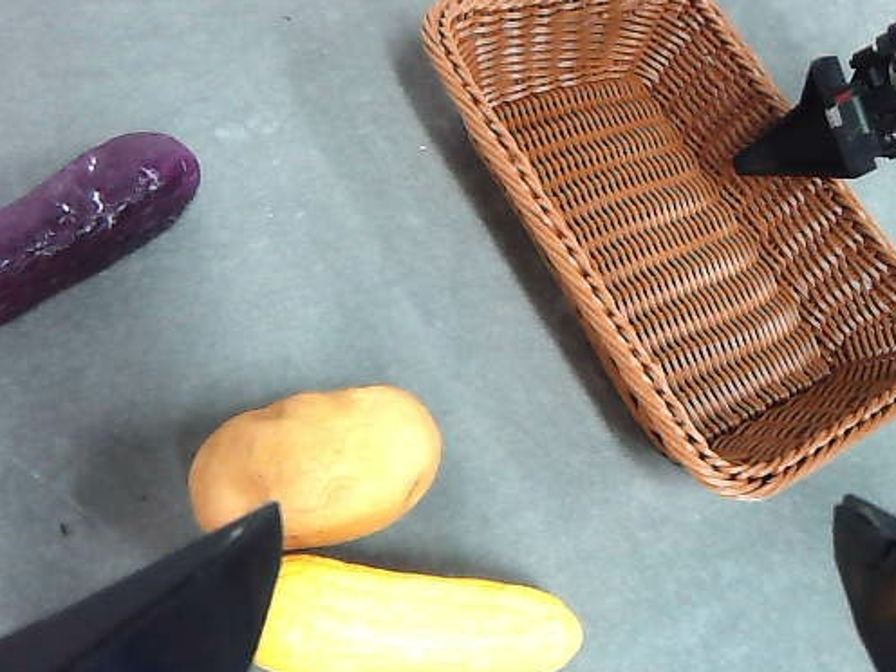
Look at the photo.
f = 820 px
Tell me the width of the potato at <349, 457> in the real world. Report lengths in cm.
About 5.8 centimeters
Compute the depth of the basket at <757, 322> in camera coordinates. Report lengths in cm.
About 46.8 centimeters
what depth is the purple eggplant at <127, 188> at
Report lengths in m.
About 0.344 meters
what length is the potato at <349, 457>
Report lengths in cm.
About 9.0 centimeters
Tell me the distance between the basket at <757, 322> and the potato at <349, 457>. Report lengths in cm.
About 25.9 centimeters
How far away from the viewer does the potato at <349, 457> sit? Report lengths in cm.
About 30.3 centimeters
